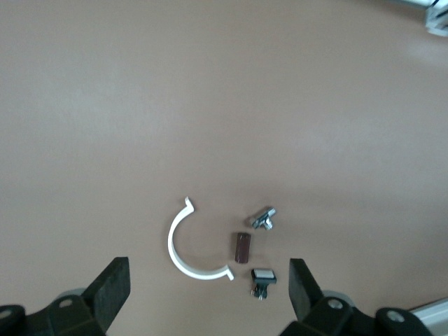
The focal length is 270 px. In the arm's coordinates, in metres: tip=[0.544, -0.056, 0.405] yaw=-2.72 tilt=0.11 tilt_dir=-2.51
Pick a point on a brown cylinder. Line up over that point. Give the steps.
Brown cylinder: at (243, 238)
Going straight down, the gripper lands at: (200, 188)
Offset right in the image ≈ 0.087 m
Offset up in the image ≈ -0.106 m
Image right, in the arm's axes = (cos(yaw), sin(yaw)) = (cos(-2.72), sin(-2.72)) = (-0.912, -0.409)
Image up, in the arm's axes = (-sin(yaw), cos(yaw)) = (0.409, -0.912)
Move = offset right × image right + offset up × image up = 0.087 × (-0.912, -0.409) + (-0.106) × (0.409, -0.912) = (-0.123, 0.061) m
Target = tip + move = (0.544, -0.056) + (-0.123, 0.061) = (0.421, 0.005) m
Distance to move = √((-0.123)² + 0.061²) = 0.137 m
Lined up before moving (within 0.02 m)? 0.137 ≥ 0.02, so no
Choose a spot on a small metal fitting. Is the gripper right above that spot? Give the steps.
Small metal fitting: at (262, 218)
Going straight down, the gripper lands at: (200, 188)
Offset right in the image ≈ 0.129 m
Offset up in the image ≈ -0.067 m
Image right, in the arm's axes = (cos(yaw), sin(yaw)) = (cos(-2.72), sin(-2.72)) = (-0.912, -0.409)
Image up, in the arm's axes = (-sin(yaw), cos(yaw)) = (0.409, -0.912)
Move = offset right × image right + offset up × image up = 0.129 × (-0.912, -0.409) + (-0.067) × (0.409, -0.912) = (-0.145, 0.008) m
Target = tip + move = (0.544, -0.056) + (-0.145, 0.008) = (0.399, -0.048) m
Distance to move = √((-0.145)² + 0.008²) = 0.145 m
Lined up (within 0.02 m)? 0.145 ≥ 0.02, so no
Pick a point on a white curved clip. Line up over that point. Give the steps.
White curved clip: at (199, 274)
Going straight down, the gripper lands at: (200, 188)
Offset right in the image ≈ -0.006 m
Offset up in the image ≈ -0.184 m
Image right, in the arm's axes = (cos(yaw), sin(yaw)) = (cos(-2.72), sin(-2.72)) = (-0.912, -0.409)
Image up, in the arm's axes = (-sin(yaw), cos(yaw)) = (0.409, -0.912)
Move = offset right × image right + offset up × image up = -0.006 × (-0.912, -0.409) + (-0.184) × (0.409, -0.912) = (-0.070, 0.170) m
Target = tip + move = (0.544, -0.056) + (-0.070, 0.170) = (0.474, 0.114) m
Distance to move = √((-0.070)² + 0.170²) = 0.184 m
Lined up before moving (within 0.02 m)? 0.184 ≥ 0.02, so no
